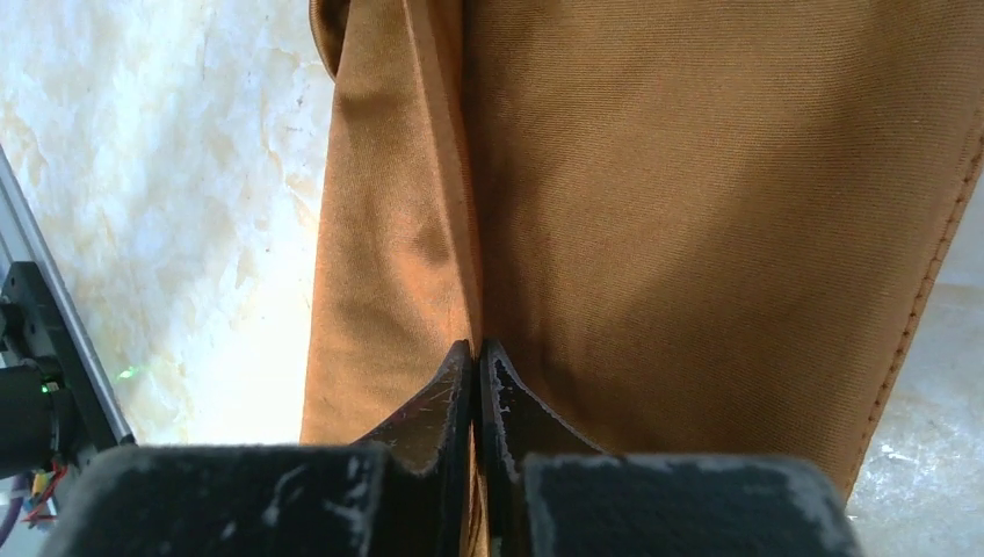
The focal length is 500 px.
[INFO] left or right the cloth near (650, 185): Right.
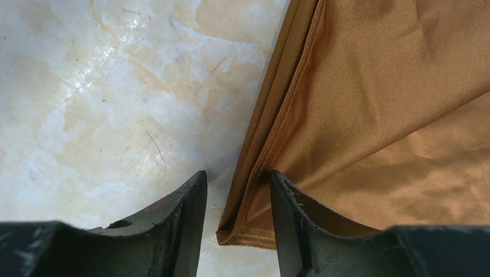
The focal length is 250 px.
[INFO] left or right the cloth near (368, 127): Right.
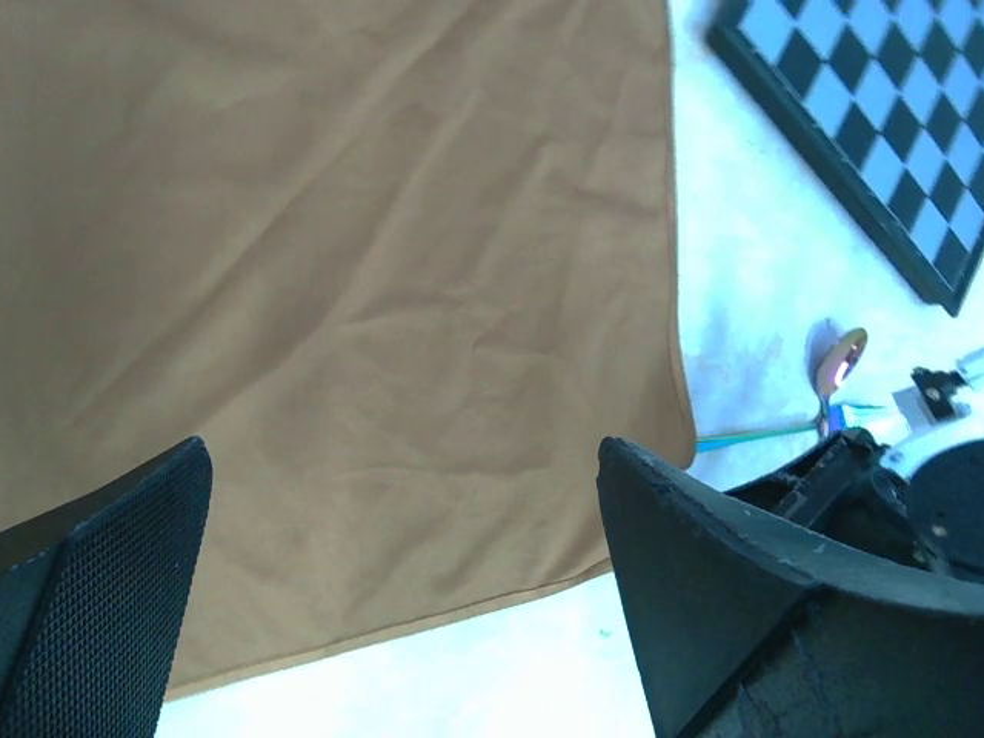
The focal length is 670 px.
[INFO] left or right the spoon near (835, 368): Right.
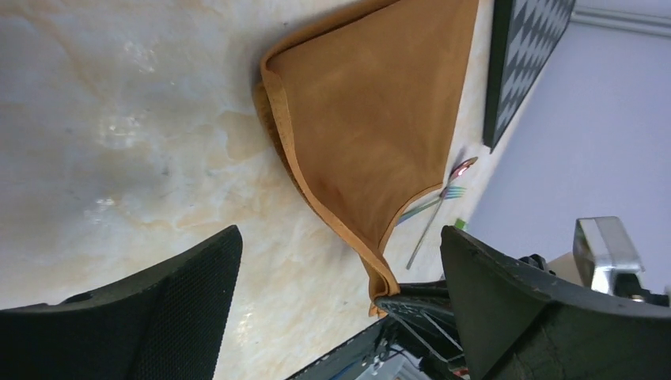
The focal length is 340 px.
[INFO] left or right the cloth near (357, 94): Right.
